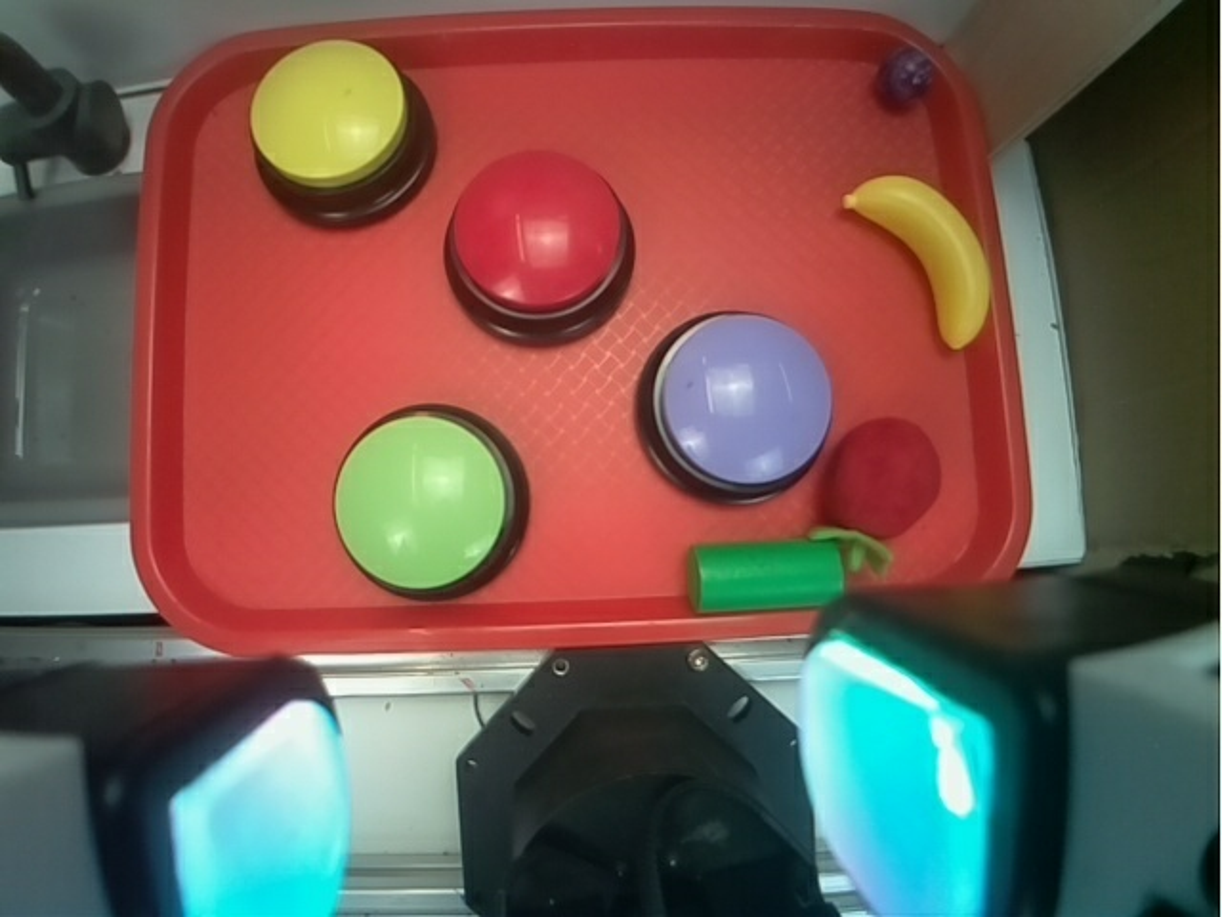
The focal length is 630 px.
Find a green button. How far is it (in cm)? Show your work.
Position in the image: (422, 503)
Edge pixels: (350, 453), (490, 552)
Span in pixels = sqrt((490 - 350)^2 + (552 - 453)^2) = 171 px
Physical span ≈ 7.9 cm
Depth = focal length * physical span / span in pixels = 630 * 7.9 / 171 = 29.1 cm
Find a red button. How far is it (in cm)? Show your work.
Position in the image: (541, 234)
Edge pixels: (538, 151), (538, 316)
Span in pixels = 316 - 151 = 165 px
Physical span ≈ 8.3 cm
Depth = focal length * physical span / span in pixels = 630 * 8.3 / 165 = 31.7 cm
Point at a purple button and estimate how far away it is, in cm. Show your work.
Position in the image: (745, 402)
Edge pixels: (742, 314), (742, 499)
Span in pixels = 499 - 314 = 185 px
Physical span ≈ 9.1 cm
Depth = focal length * physical span / span in pixels = 630 * 9.1 / 185 = 31.0 cm
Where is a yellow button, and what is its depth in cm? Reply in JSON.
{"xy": [329, 115], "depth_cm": 31.1}
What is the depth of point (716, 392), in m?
0.304
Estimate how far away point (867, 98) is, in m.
0.354
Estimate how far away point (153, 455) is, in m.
0.319
